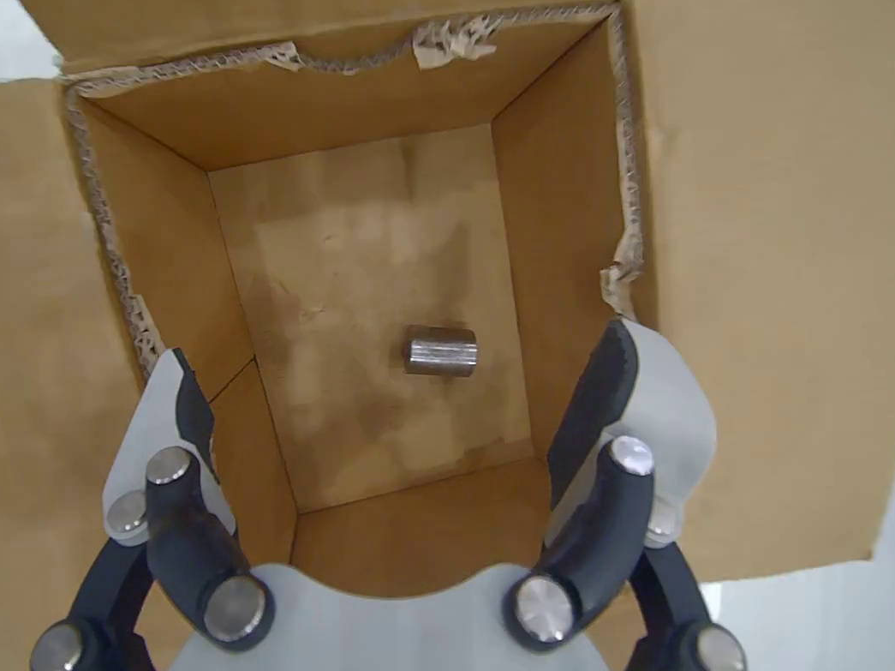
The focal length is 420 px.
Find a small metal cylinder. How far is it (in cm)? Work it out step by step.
Pixel: (431, 350)
Edges: (402, 349), (477, 353)
Span in the image = sqrt((477 - 402)^2 + (353 - 349)^2) = 75 px
Actual span ≈ 5.7 cm
Depth = focal length * actual span / span in the image = 420 * 5.7 / 75 = 31.9 cm
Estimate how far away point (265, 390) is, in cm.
34.3
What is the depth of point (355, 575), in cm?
29.0
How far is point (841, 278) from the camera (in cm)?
18.3
